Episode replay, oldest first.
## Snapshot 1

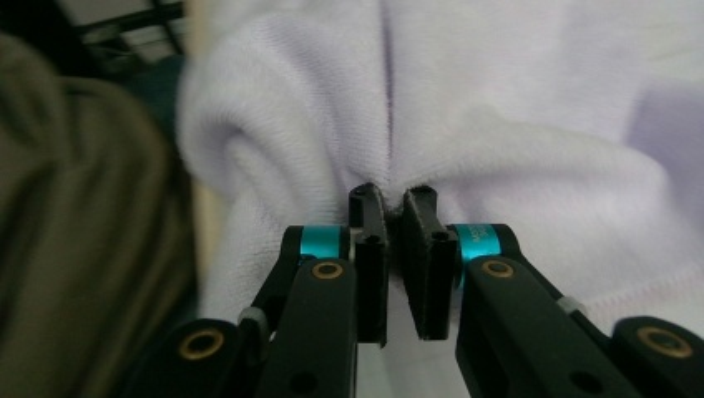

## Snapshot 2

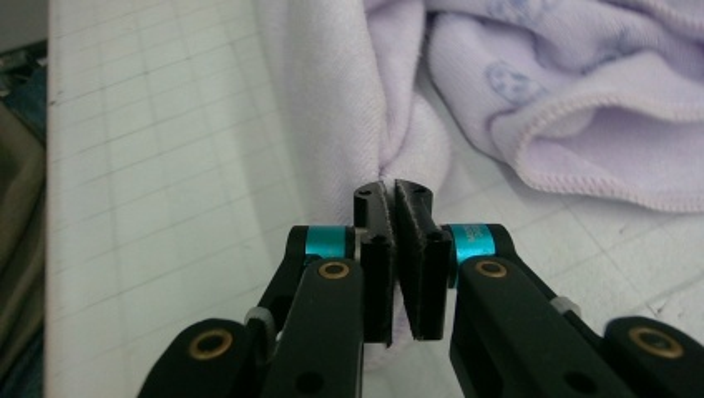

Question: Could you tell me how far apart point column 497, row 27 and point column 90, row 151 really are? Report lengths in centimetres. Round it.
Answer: 20

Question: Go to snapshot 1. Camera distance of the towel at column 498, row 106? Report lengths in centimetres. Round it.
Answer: 15

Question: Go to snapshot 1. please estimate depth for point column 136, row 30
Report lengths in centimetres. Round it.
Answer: 121

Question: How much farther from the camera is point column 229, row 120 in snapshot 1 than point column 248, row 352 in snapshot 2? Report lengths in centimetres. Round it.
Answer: 8

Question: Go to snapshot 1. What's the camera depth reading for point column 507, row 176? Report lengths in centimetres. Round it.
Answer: 12

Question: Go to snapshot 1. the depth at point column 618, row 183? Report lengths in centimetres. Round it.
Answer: 13

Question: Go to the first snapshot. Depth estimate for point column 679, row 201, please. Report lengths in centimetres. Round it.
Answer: 13

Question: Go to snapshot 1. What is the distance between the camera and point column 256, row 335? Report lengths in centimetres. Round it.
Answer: 6

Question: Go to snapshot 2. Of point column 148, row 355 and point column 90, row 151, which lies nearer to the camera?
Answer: point column 148, row 355

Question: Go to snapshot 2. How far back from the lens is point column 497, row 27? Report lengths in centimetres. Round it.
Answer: 16

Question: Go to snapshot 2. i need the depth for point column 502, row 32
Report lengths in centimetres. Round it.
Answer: 16

